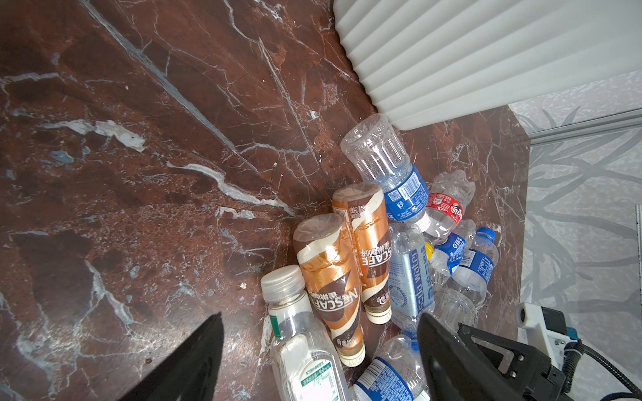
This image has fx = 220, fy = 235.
What's the depth to the spot at pixel (474, 259)?
=> Around 38.8 cm
The spot at pixel (169, 160) is it farther from camera than the spot at pixel (278, 256)? Answer yes or no.
=> No
Is the separation between the spot at pixel (154, 221) and the camera under 30 cm? Answer yes or no.
=> Yes
Does the spot at pixel (204, 337) lie beyond 5 cm of the camera? Answer yes or no.
=> Yes
Given the spot at pixel (392, 285) and the spot at pixel (125, 338), return the one closer to the camera.
=> The spot at pixel (125, 338)
How far would I have to move to get from the spot at pixel (278, 256) to the spot at pixel (392, 285) in a straight line?
=> Around 15.5 cm
